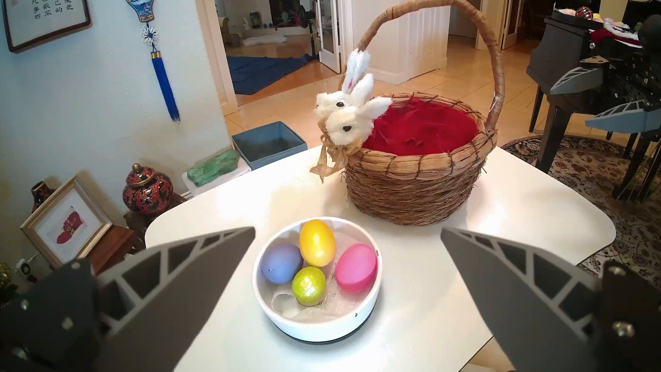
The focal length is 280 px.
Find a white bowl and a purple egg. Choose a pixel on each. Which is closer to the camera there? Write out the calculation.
White bowl: at (328, 330), depth: about 24.5 cm
Purple egg: at (281, 262), depth: about 29.1 cm
Comparison: 24.5 < 29.1
Closer: white bowl
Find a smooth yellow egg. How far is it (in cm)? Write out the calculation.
Location: (317, 244)
Edges: (317, 219), (317, 266)
Size in the image = 266 - 219 = 47 px
Real size: about 5.2 cm
Distance = focal length * real size / size in the image = 280 * 5.2 / 47 = 31.0 cm
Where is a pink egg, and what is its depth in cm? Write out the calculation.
Location: (356, 266)
Edges: (347, 291), (365, 244)
Size in the image = sqrt((365 - 347)^2 + (291 - 244)^2) = 50 px
Real size: about 5.1 cm
Distance = focal length * real size / size in the image = 280 * 5.1 / 50 = 28.6 cm
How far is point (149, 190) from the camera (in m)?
1.10
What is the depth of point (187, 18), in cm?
122.8
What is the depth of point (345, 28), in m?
3.44
